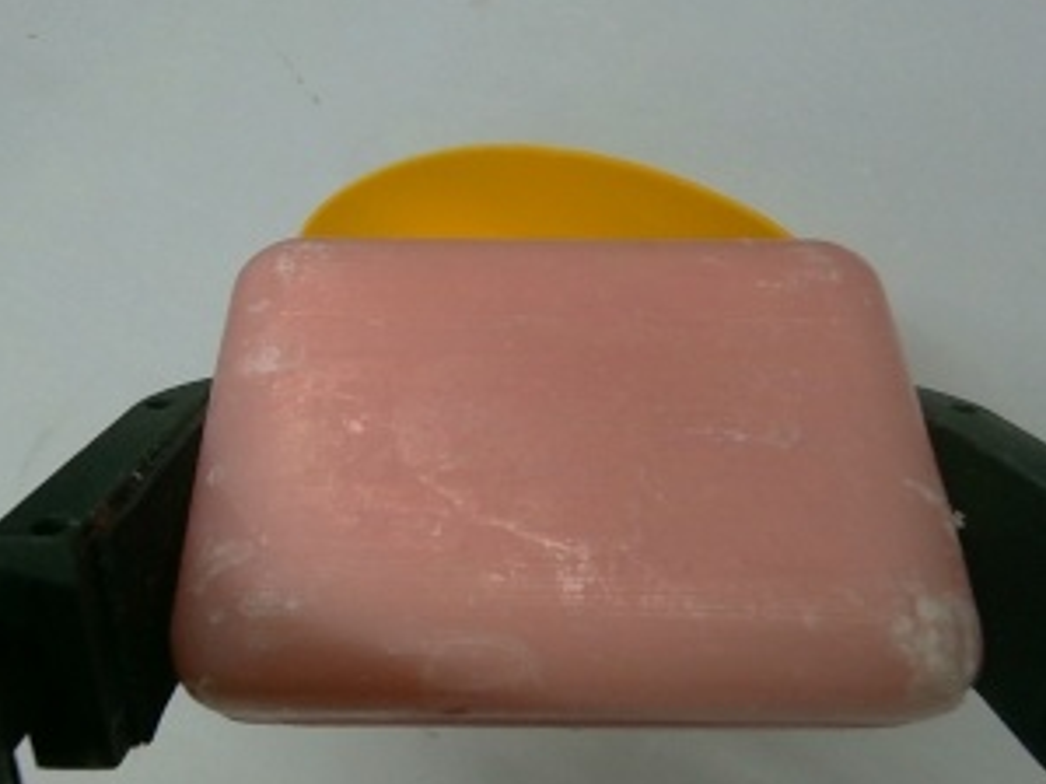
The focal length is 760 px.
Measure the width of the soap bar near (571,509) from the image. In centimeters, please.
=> 4.7 centimeters
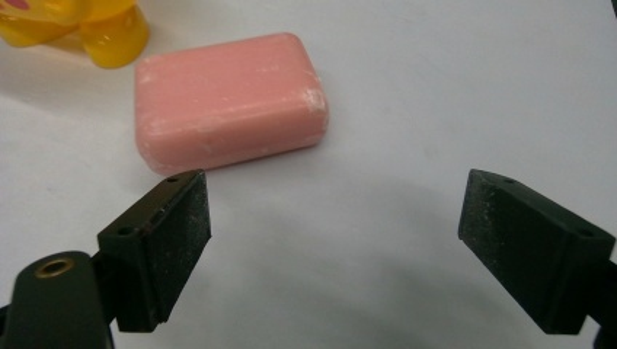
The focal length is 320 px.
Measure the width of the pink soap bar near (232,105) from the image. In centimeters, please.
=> 7.4 centimeters
